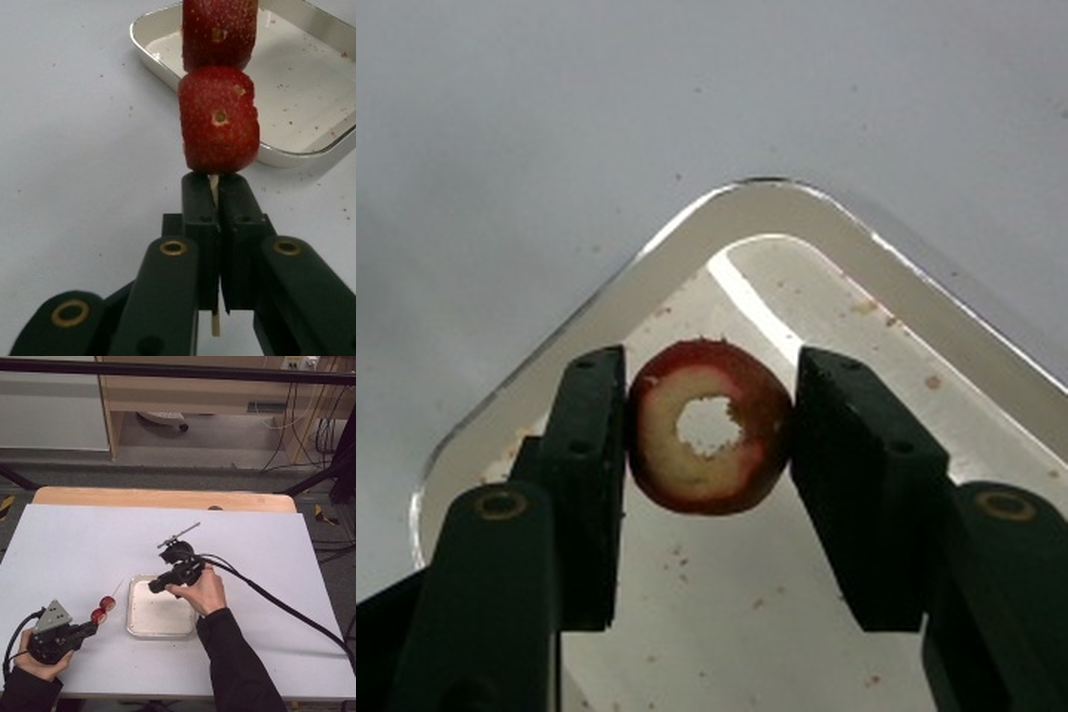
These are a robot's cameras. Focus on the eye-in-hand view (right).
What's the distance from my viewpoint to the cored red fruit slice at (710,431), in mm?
179 millimetres
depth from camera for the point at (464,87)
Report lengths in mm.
236 millimetres
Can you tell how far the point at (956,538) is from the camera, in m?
0.067 metres
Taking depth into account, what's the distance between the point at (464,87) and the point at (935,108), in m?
0.167 metres
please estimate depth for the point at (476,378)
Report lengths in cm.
20.2 centimetres
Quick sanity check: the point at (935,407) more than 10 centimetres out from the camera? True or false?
true
